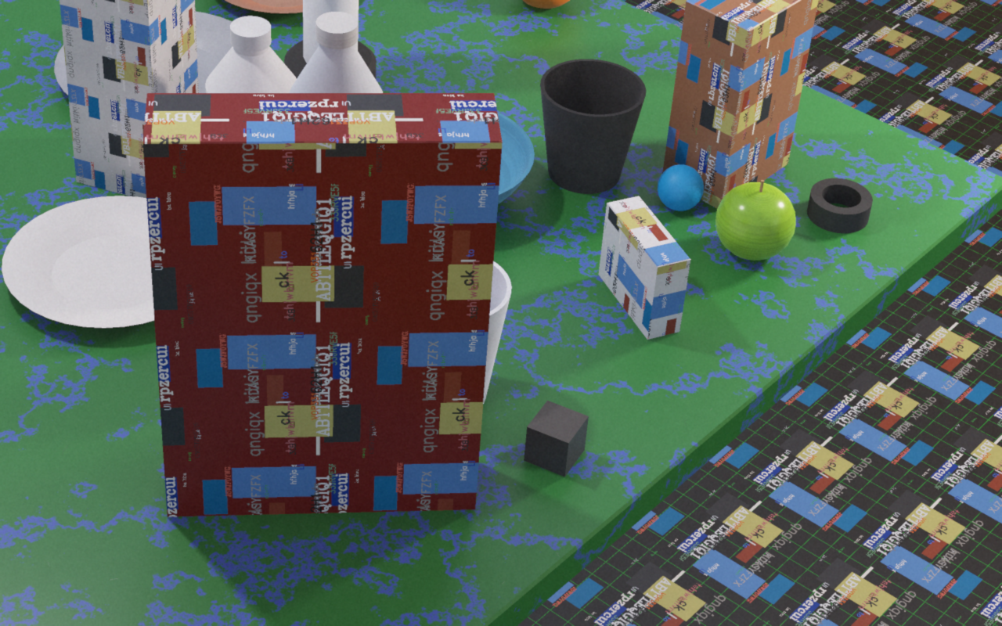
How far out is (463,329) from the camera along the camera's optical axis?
3.973ft

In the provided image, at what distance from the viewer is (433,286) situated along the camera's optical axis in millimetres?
1188

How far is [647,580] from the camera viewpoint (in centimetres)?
215.8

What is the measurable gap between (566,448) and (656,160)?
1.301ft

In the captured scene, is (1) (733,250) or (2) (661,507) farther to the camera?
(2) (661,507)

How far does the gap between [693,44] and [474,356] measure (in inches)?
16.61

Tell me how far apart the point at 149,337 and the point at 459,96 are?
15.13 inches

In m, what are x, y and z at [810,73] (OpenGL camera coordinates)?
(0.473, 0.365, -2.998)

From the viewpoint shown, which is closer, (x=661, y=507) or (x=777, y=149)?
(x=777, y=149)

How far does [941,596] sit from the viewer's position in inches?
85.26

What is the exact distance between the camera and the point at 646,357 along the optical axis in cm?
144.6

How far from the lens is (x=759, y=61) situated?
152.5 centimetres

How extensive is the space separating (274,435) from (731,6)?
521mm

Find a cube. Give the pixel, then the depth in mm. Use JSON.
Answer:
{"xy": [556, 438], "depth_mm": 1326}

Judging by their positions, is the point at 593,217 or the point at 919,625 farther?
the point at 919,625

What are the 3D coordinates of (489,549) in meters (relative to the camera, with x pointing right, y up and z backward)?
(-0.007, -0.155, -1.285)

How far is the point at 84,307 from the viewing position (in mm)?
1442

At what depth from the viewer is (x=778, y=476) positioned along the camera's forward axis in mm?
2299
